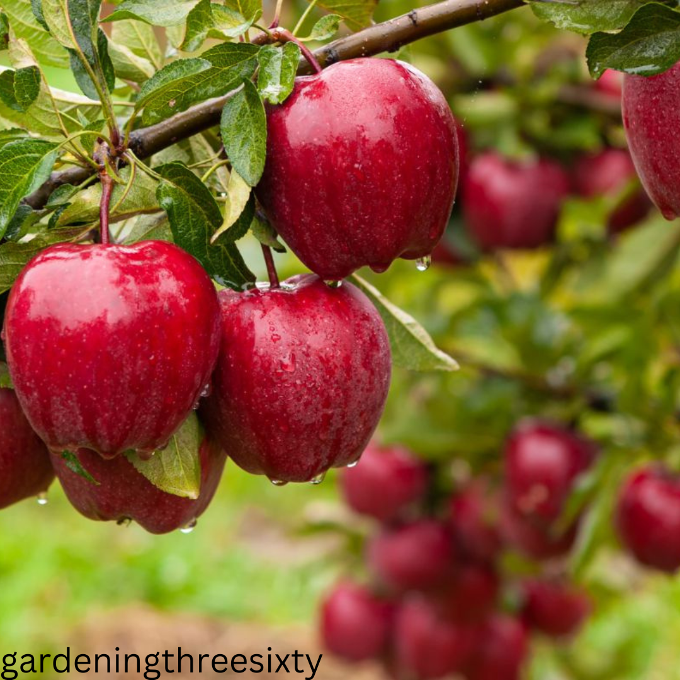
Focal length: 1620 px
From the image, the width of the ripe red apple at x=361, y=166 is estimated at 0.080 m.
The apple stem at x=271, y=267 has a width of 0.004 m.
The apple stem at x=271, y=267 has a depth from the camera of 0.617 m.
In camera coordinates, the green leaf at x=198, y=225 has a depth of 0.573 m.
